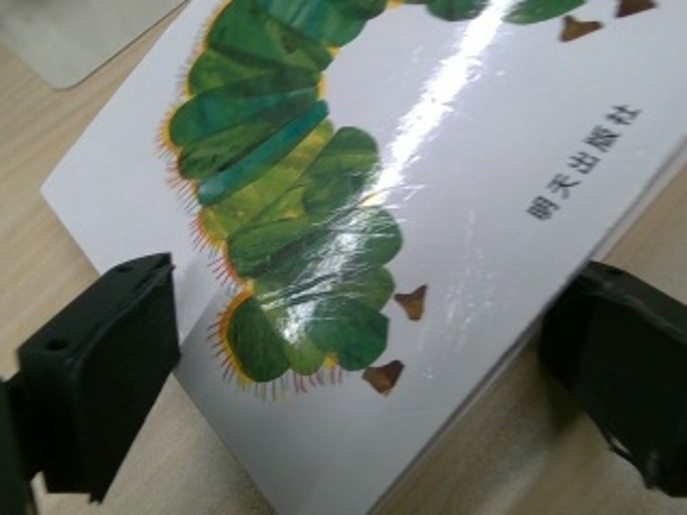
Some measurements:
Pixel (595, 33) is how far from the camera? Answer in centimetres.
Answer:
9.4
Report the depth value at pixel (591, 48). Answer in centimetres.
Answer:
9.4
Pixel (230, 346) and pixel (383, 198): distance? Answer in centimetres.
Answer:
4.0
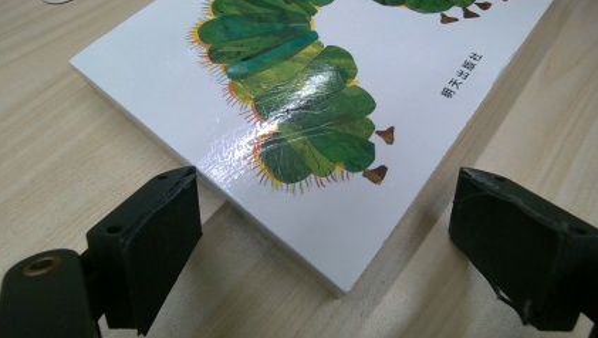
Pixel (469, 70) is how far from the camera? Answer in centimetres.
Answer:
10.3
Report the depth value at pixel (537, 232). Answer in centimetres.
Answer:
6.3
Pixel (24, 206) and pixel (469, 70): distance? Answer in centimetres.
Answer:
15.9
